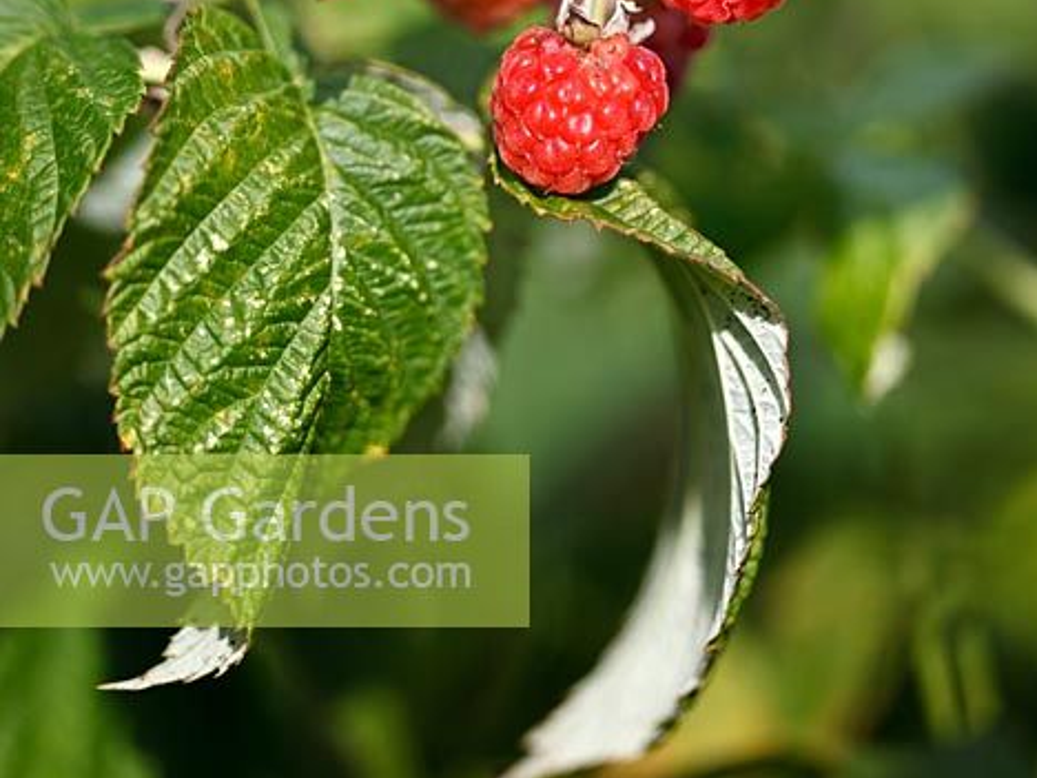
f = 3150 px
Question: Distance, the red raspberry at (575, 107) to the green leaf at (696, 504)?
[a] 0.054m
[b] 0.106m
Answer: [a] 0.054m

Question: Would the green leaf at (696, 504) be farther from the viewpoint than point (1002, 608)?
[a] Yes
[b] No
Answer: [b] No

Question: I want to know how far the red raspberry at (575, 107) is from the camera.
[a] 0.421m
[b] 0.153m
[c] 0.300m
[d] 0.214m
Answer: [c] 0.300m

